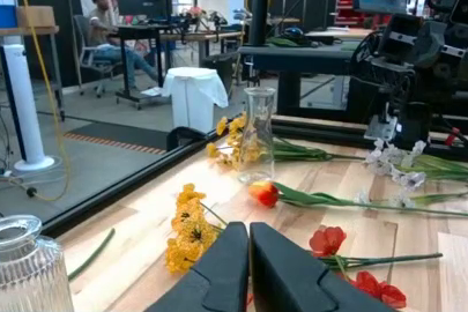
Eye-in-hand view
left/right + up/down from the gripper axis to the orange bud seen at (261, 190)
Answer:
The gripper should go 5.2 centimetres right and 13.9 centimetres down.
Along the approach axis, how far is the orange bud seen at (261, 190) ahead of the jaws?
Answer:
Roughly 36.8 centimetres.
